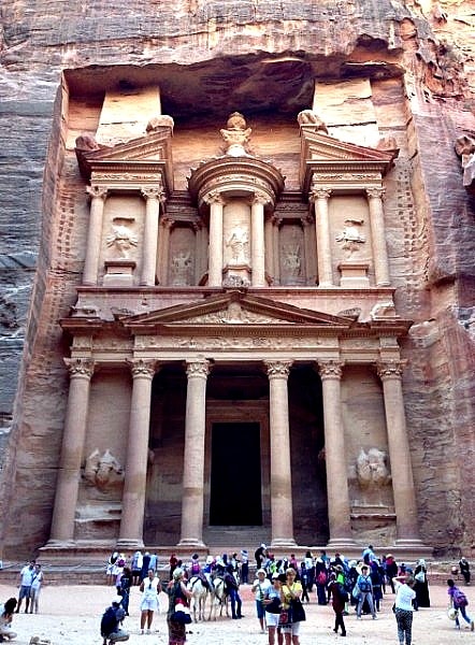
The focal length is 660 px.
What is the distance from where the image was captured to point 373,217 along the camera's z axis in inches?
1024

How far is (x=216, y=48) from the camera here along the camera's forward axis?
2866cm

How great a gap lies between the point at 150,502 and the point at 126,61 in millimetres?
18558

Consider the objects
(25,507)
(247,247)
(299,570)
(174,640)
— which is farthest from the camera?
(247,247)

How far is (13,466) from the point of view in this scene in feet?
67.4

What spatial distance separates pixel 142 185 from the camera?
26844mm

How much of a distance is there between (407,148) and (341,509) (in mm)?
15425

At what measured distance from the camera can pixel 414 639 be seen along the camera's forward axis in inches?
403

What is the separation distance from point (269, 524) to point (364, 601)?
986 cm

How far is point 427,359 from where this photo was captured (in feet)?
76.4

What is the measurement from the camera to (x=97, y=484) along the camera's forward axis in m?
21.5

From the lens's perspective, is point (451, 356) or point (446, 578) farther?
point (451, 356)

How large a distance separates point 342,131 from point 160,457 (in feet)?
51.3

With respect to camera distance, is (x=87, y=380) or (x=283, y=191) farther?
(x=283, y=191)

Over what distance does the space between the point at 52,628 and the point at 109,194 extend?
18934 millimetres

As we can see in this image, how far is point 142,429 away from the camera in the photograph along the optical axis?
21.4 m

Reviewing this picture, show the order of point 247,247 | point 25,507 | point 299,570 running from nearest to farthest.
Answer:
1. point 299,570
2. point 25,507
3. point 247,247

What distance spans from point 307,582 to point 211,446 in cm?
856

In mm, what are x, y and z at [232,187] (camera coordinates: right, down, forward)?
(-193, -5391, 26516)

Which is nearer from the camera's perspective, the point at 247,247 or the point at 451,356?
the point at 451,356

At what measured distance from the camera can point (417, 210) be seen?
26203 mm

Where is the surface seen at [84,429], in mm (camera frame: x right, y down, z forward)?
(-5046, 3524, 21859)

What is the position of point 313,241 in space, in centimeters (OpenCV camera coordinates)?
(317, -339, 2773)
